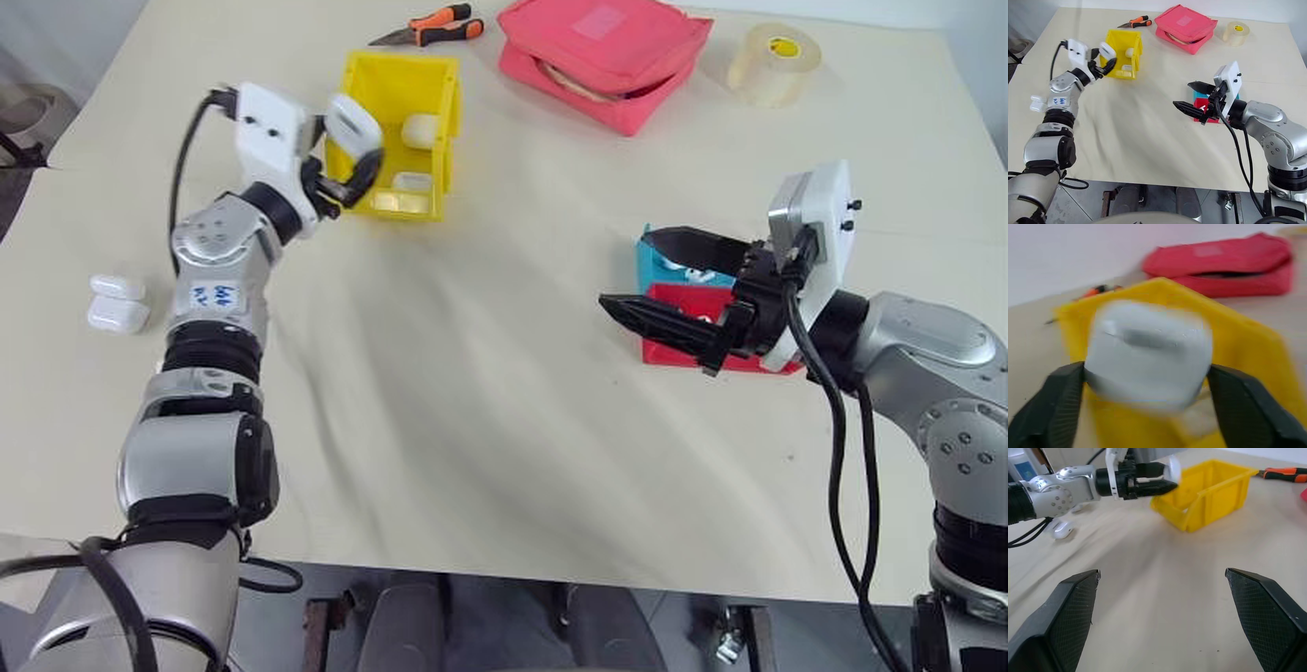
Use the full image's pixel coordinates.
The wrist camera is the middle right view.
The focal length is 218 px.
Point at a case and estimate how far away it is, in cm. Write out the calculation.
Pixel: (1148, 356)
Opposite edges: (1088, 346), (1208, 369)
Span in pixels = √((1208 - 1088)² + (369 - 346)²) = 122 px
Physical span ≈ 5.1 cm
Distance from the camera = focal length · physical span / span in pixels = 218 · 5.1 / 122 = 9.1 cm
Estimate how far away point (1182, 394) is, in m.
0.09
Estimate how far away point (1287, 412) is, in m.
0.06
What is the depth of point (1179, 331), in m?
0.09
